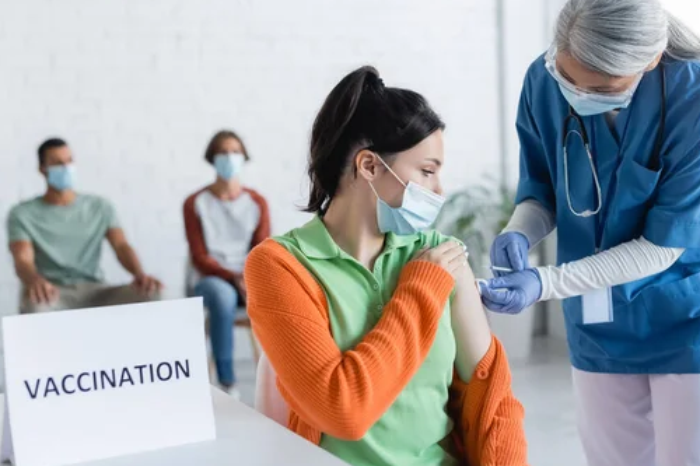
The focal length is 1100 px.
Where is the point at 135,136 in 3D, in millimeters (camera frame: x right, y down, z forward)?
(-913, -411, 4674)

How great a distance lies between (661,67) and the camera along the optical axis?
1.91 metres

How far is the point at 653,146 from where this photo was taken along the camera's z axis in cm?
193

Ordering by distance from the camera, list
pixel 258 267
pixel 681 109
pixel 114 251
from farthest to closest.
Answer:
pixel 114 251, pixel 681 109, pixel 258 267

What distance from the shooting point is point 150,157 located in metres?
4.71

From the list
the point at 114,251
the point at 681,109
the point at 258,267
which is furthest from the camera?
the point at 114,251

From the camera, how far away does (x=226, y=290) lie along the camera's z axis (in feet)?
14.0

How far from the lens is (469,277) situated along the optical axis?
1.67 metres

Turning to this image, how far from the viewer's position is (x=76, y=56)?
4.56 m

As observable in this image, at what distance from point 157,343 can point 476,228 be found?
3.96 meters

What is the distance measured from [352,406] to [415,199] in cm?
35

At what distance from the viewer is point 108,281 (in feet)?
15.1

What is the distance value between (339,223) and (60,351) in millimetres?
514

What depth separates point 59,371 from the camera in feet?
4.39

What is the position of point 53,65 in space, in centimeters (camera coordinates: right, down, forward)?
(-122, -69, 453)

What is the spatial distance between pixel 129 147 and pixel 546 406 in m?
2.03

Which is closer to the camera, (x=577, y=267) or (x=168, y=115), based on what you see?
(x=577, y=267)

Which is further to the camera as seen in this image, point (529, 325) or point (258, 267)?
point (529, 325)

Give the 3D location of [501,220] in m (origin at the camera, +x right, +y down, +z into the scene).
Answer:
(0.72, -0.06, 5.21)

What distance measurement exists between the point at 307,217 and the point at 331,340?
346cm

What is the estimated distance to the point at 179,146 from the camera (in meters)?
4.75

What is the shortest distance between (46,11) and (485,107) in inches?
82.6

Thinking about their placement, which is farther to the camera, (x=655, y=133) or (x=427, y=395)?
(x=655, y=133)
